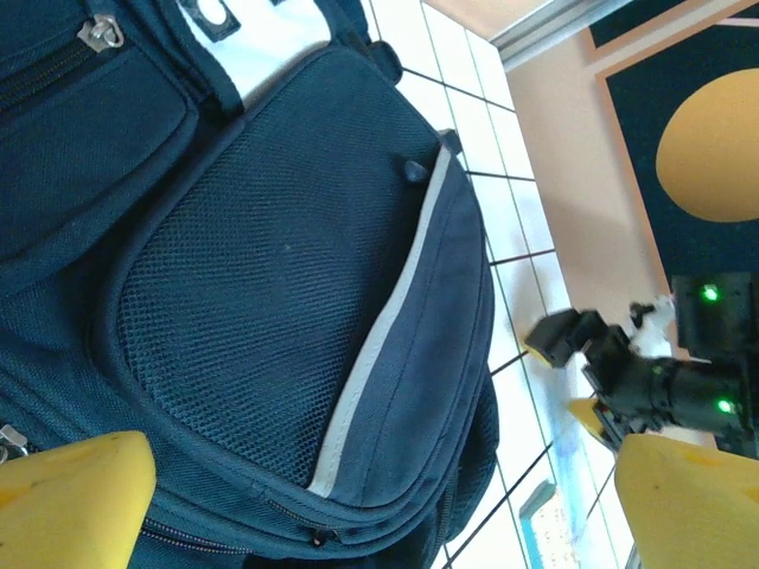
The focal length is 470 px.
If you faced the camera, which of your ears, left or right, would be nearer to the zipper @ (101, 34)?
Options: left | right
right
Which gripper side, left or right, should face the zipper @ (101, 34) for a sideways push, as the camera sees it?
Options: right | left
left
